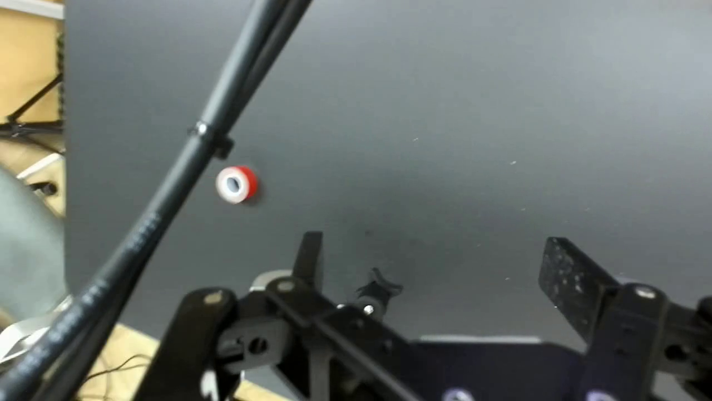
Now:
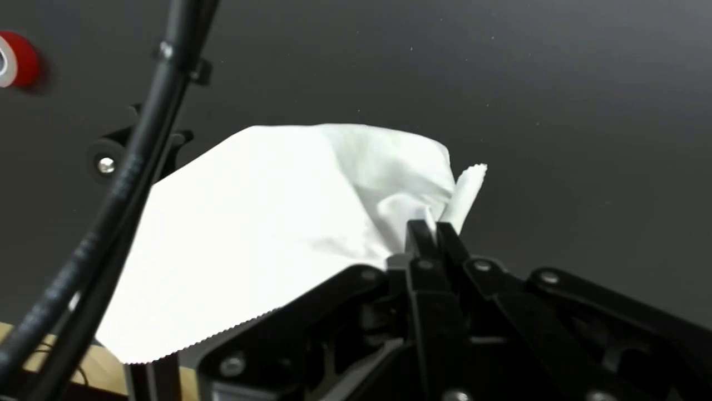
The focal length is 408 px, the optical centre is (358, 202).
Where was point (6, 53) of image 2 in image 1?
[243, 180]
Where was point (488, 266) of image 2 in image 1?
on the gripper
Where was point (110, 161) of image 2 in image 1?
[369, 309]
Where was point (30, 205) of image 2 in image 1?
[227, 276]
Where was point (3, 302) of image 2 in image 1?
hidden
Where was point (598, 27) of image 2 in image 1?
[673, 210]
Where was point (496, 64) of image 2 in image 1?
[590, 226]
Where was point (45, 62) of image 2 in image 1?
[262, 187]
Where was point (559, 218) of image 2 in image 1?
hidden
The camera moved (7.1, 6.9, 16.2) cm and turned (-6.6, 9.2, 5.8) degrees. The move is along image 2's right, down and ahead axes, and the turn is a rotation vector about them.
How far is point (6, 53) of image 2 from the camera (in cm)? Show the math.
In image 1: (243, 180)
Lens distortion: small
Without the rotation = (243, 180) rotated by (6.6, -9.2, -5.8) degrees = (162, 146)
Parallax in x = 162 − 6 = 156 px
Pixels from centre = 162 − 358 = -196 px
Depth = (focal length × move right − pixels from centre × move ahead) ÷ parallax = (408 × 7.1 − (-196) × 16.2) ÷ 156 = (2896.8 − (-3175.2)) ÷ 156 = 6072 ÷ 156 = 38.9 cm
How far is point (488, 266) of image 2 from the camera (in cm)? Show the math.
In image 1: it moves with the camera, so can't triangulate
Estimated depth ≈ 12.6 cm
